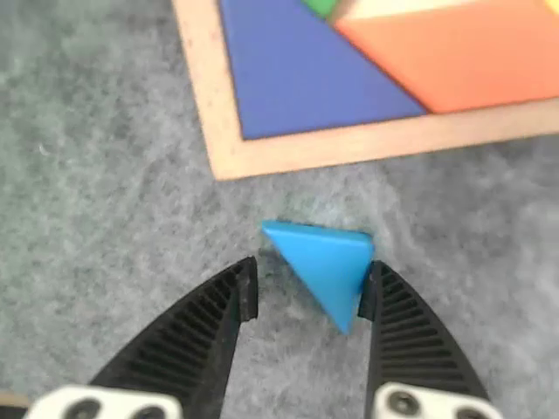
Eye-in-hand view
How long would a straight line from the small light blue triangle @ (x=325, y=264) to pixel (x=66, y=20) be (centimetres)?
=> 9.5
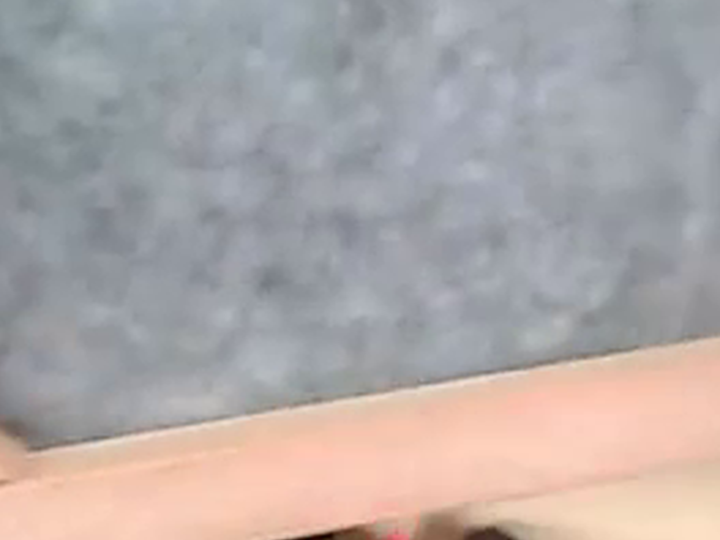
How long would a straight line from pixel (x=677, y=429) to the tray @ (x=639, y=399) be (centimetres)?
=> 0.5
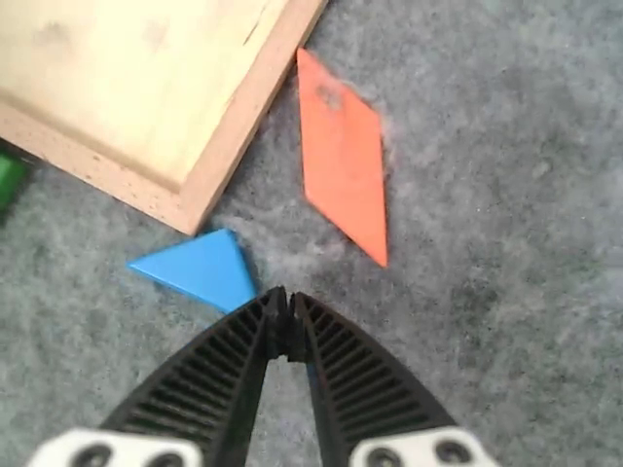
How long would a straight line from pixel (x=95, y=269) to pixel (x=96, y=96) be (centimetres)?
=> 5.5
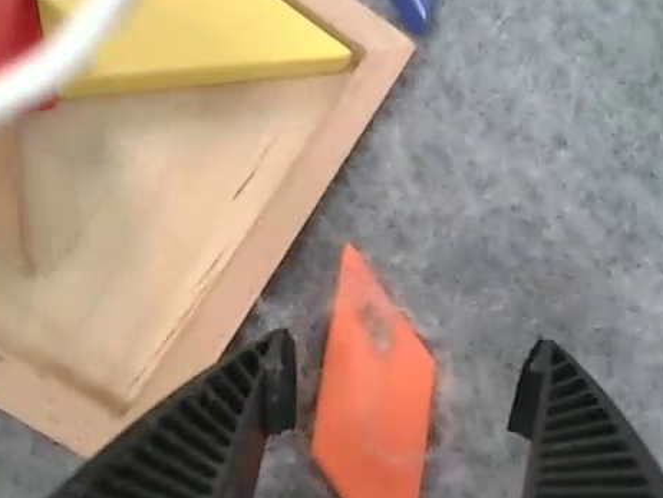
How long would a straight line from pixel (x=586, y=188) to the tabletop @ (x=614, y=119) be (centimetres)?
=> 2.4
